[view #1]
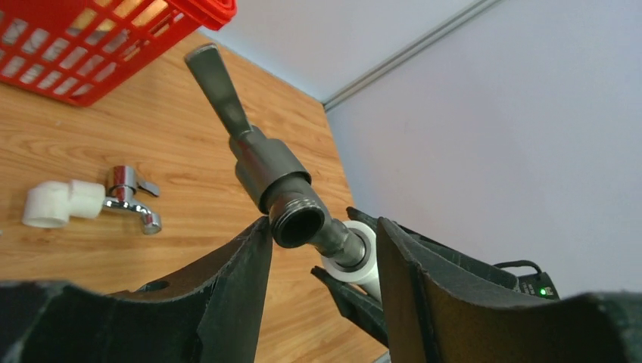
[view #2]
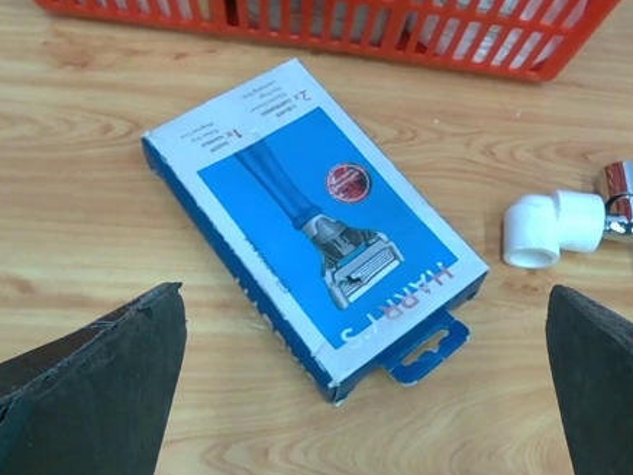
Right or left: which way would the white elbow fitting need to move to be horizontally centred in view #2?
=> left
